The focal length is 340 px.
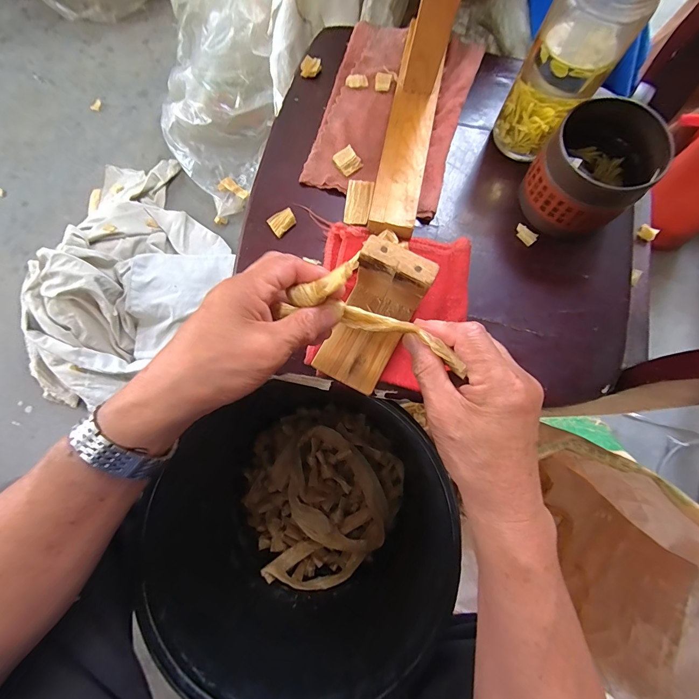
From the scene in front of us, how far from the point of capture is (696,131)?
27.33 inches

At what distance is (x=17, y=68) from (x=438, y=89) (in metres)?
1.305

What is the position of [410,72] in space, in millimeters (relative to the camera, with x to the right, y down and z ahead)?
(61, -278, 346)

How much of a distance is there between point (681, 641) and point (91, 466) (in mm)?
646

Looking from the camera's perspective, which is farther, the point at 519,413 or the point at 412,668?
the point at 412,668

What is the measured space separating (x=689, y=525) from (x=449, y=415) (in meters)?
0.403

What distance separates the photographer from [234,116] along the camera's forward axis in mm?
759

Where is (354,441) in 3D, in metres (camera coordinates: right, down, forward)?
(0.009, 0.156, 0.586)

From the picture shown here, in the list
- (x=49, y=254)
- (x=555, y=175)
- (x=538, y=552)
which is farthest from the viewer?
(x=49, y=254)

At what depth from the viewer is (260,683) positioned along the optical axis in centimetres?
35.4

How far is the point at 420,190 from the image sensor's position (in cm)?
34.8

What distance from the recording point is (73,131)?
925 millimetres

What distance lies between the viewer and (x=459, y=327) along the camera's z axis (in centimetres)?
23.0

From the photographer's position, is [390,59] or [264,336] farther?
[390,59]

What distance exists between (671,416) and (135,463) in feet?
3.051

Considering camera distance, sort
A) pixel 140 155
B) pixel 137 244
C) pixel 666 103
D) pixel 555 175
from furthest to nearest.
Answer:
pixel 140 155
pixel 137 244
pixel 666 103
pixel 555 175

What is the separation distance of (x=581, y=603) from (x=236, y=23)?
1.232 m

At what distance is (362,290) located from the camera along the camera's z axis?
0.323 metres

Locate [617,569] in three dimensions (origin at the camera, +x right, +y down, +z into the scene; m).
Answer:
(0.439, 0.361, 0.566)

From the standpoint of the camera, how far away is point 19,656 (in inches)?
8.44

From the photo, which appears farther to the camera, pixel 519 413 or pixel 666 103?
pixel 666 103

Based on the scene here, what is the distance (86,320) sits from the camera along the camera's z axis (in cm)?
70.3

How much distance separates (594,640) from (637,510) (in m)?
0.271
